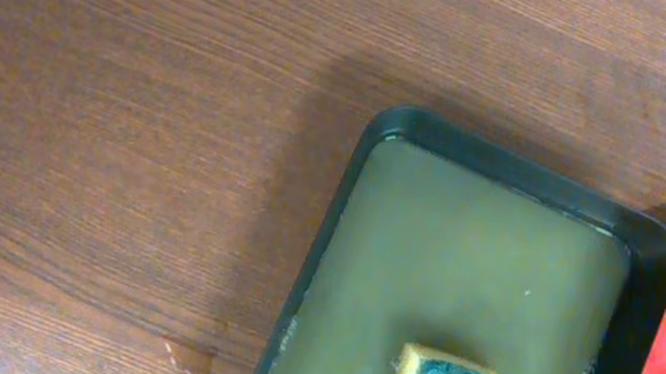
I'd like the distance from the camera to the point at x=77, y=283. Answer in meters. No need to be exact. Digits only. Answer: 0.31
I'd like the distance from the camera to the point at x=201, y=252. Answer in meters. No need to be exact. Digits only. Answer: 0.31
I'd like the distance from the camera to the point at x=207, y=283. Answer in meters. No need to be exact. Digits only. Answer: 0.31
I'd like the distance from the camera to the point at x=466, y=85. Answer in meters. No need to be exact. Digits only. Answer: 0.34
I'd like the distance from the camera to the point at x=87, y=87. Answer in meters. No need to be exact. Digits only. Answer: 0.33
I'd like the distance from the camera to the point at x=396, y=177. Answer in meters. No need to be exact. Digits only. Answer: 0.32
